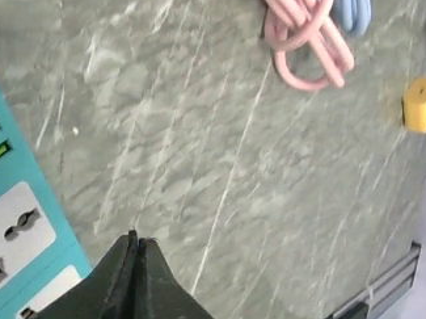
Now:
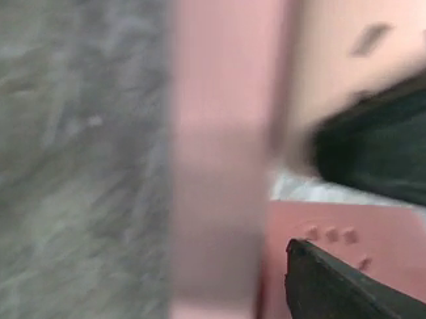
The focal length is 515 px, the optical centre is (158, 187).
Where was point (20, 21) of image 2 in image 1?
[22, 50]
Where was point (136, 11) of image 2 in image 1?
[111, 46]
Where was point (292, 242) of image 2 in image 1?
on the gripper
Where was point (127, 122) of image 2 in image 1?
[100, 133]
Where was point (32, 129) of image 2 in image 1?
[26, 134]
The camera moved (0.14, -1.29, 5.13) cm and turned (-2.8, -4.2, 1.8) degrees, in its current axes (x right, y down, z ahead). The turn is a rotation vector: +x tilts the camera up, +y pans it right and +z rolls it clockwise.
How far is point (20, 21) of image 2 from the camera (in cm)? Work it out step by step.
Match in image 1: (22, 50)
Lens distortion: small
Corrected for the turn = (22, 50) rotated by (2.8, 4.2, -1.8) degrees = (55, 29)
Disparity in x = 55 - 20 = 35 px
Pixels from centre = 55 - 158 = -103 px
Depth = (focal length * move right - pixels from centre * move ahead) / disparity = (515 * 0.14 - (-103) * 5.13) / 35 = (72.1 - (-528.39)) / 35 = 600.49 / 35 = 17.2 cm
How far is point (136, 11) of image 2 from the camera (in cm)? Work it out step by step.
Match in image 1: (111, 46)
Lens distortion: small
Corrected for the turn = (111, 46) rotated by (2.8, 4.2, -1.8) degrees = (144, 20)
Disparity in y = 20 - 11 = 9 px, too small to triangulate
Depth ≈ 19.6 cm
